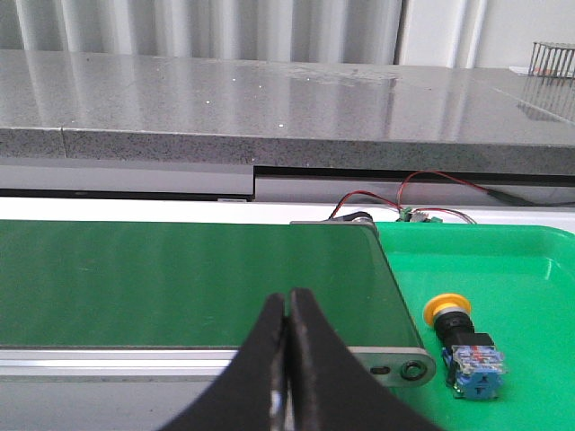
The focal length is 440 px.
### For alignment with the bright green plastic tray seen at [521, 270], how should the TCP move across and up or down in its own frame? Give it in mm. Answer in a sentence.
Move the gripper 228 millimeters right and 140 millimeters down.

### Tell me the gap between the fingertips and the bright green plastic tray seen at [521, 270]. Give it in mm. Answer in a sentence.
It's 387 millimeters.

